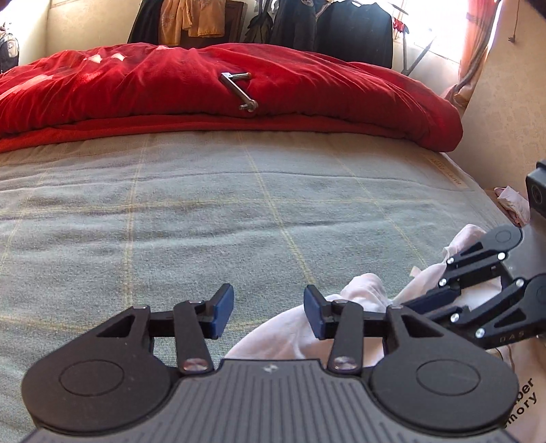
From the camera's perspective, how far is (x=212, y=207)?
27.4 centimetres

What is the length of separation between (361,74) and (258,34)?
1128 mm

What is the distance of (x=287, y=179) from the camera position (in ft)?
1.115

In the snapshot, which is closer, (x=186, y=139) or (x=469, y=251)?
(x=469, y=251)

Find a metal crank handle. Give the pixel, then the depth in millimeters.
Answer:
(238,90), 427 millimeters

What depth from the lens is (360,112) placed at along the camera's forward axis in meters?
0.521

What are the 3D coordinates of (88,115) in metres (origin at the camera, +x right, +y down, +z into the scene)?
(-0.328, -0.208, 0.340)

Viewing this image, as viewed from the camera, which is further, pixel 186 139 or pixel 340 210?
pixel 186 139

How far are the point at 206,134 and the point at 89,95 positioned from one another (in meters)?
0.242

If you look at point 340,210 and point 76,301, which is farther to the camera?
point 340,210

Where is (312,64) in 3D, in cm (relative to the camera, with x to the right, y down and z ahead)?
(10.1, -39.8, 51.2)

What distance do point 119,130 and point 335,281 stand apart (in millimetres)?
406

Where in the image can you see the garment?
[293, 327]

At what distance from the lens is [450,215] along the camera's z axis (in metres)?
0.378

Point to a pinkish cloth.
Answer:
(512, 204)

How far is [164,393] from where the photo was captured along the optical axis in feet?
0.154

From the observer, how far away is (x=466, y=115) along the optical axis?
1.295m

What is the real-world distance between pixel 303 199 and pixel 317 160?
12.0 cm

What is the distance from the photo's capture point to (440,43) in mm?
1297

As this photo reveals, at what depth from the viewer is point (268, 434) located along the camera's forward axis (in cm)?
3.8
